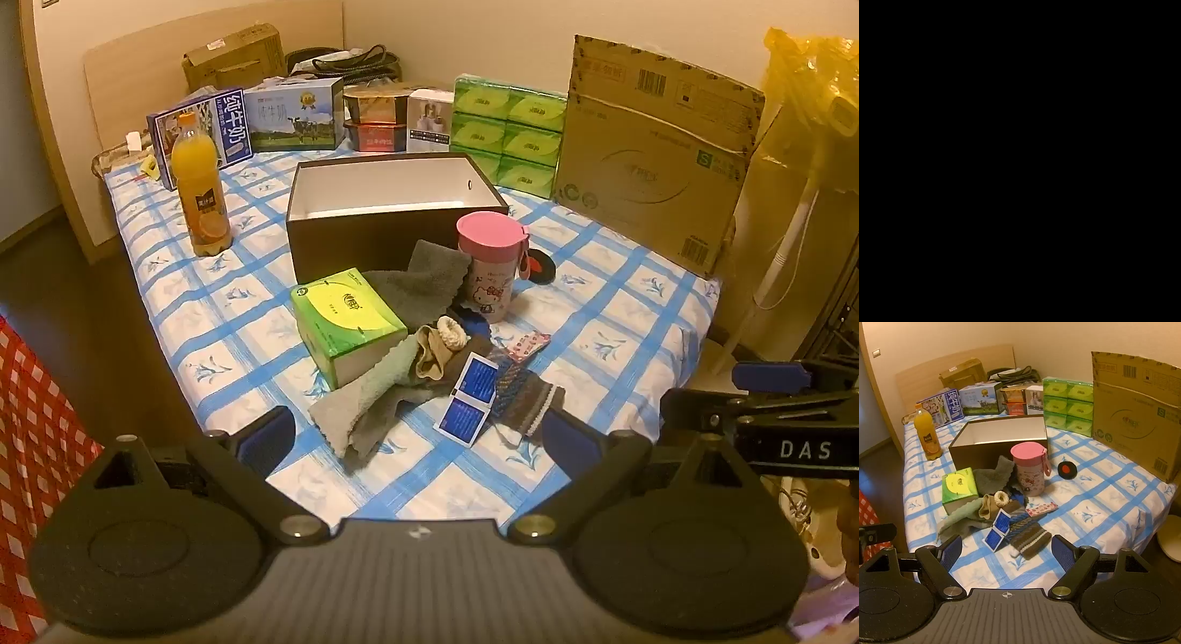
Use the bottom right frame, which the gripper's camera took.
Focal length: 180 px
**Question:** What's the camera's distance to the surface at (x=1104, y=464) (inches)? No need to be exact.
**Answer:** Roughly 25 inches from the viewpoint.

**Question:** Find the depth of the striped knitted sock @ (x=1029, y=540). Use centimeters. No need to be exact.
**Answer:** Close to 41 centimeters.

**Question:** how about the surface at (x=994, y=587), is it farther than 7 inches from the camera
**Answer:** yep

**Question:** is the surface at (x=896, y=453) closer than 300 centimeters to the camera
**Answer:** yep

